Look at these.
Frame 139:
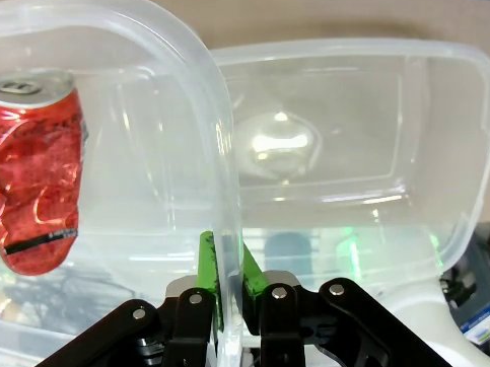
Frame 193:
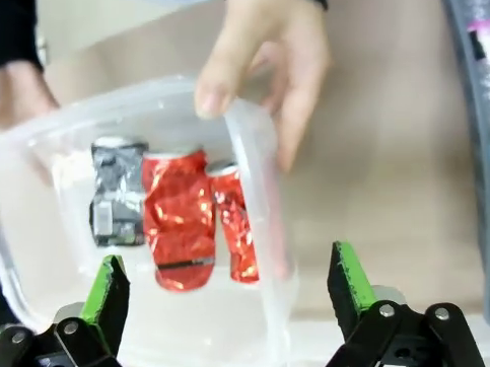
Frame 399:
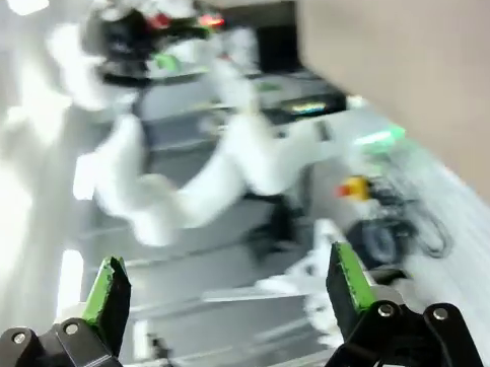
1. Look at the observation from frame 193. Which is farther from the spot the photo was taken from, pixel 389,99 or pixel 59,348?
Pixel 389,99
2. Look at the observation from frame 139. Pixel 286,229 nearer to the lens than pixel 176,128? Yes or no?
No
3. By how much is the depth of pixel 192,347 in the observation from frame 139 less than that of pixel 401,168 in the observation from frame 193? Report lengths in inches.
10.3 inches
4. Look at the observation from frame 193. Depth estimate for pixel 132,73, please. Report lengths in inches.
18.5 inches
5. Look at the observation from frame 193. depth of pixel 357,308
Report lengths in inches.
4.0 inches
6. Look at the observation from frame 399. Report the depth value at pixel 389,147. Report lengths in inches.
36.4 inches
